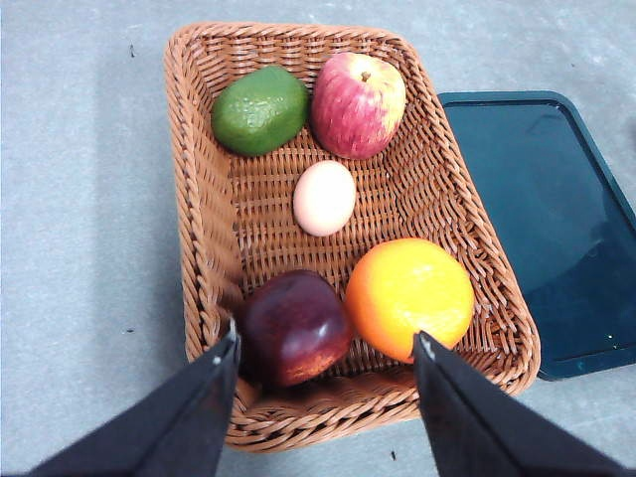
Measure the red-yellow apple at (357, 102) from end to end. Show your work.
Actual span: about 7.6 cm
Edges: (341, 156), (372, 57)
Span in the image = sqrt((372 - 341)^2 + (156 - 57)^2) = 104 px
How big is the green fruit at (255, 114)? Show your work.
Actual span: about 7.6 cm
Edges: (215, 137), (305, 87)
Span in the image = sqrt((305 - 215)^2 + (137 - 87)^2) = 103 px
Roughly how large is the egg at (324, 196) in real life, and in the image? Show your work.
Actual span: about 5.3 cm
Edges: (324, 161), (324, 236)
Span in the image = 236 - 161 = 75 px
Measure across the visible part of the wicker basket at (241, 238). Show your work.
Actual span: about 19.6 cm
Edges: (180, 221), (479, 199)
Span in the image = sqrt((479 - 180)^2 + (221 - 199)^2) = 300 px
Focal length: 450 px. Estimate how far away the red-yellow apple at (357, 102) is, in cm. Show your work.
Depth = focal length * actual span / span in the image = 450 * 7.6 / 104 = 32.9 cm
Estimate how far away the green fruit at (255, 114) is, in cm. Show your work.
Depth = focal length * actual span / span in the image = 450 * 7.6 / 103 = 33.2 cm
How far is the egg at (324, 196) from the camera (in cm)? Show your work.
Depth = focal length * actual span / span in the image = 450 * 5.3 / 75 = 31.8 cm
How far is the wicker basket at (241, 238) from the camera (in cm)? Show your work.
Depth = focal length * actual span / span in the image = 450 * 19.6 / 300 = 29.4 cm
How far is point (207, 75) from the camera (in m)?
0.347
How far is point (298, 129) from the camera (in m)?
0.347
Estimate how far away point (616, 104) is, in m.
0.493
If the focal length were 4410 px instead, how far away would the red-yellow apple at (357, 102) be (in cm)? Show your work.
Depth = focal length * actual span / span in the image = 4410 * 7.6 / 104 = 322.3 cm
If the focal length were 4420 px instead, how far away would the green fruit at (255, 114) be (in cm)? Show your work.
Depth = focal length * actual span / span in the image = 4420 * 7.6 / 103 = 326.1 cm
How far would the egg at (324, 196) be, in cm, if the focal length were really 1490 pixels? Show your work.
Depth = focal length * actual span / span in the image = 1490 * 5.3 / 75 = 105.3 cm
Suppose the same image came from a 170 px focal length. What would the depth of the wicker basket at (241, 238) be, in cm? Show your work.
Depth = focal length * actual span / span in the image = 170 * 19.6 / 300 = 11.1 cm
